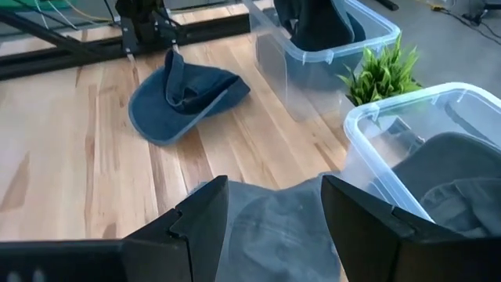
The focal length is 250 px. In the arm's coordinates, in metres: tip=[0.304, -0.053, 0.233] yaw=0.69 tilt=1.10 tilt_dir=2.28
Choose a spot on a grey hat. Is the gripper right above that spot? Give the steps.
Grey hat: at (270, 227)
Spot straight below the gripper: below the image
Offset right in the image: about -0.002 m
Offset up in the image: about 0.060 m
Image right, in the arm's axes = (cos(yaw), sin(yaw)) = (cos(0.69), sin(0.69)) = (0.771, 0.637)
Image up, in the arm's axes = (-sin(yaw), cos(yaw)) = (-0.637, 0.771)
Move = offset right * image right + offset up * image up = -0.002 * (0.771, 0.637) + 0.060 * (-0.637, 0.771) = (-0.040, 0.045) m
Target = tip + move = (0.304, -0.053) + (-0.040, 0.045) = (0.264, -0.008) m
Distance to move = sqrt((-0.040)^2 + 0.045^2) = 0.060 m
Lined up (within 0.02 m)? 0.060 >= 0.02, so no
